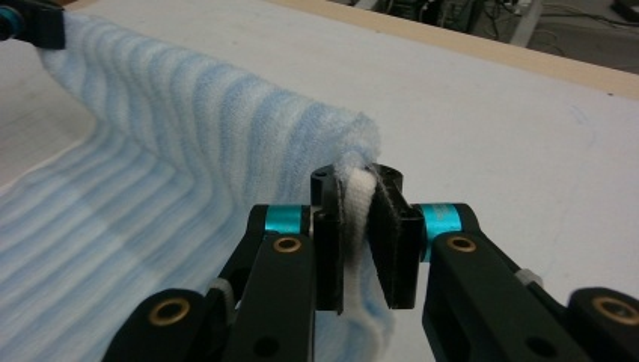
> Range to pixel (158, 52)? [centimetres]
It's roughly 17.2 centimetres from the lens.
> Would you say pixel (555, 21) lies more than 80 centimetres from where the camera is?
Yes.
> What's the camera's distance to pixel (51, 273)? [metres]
0.181 metres, roughly.
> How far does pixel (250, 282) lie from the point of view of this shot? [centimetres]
Pixel (250, 282) sits about 5.7 centimetres away.
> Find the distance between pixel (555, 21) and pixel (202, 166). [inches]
About 76.5 inches.
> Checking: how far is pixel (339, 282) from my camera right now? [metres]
I'd say 0.080 metres.
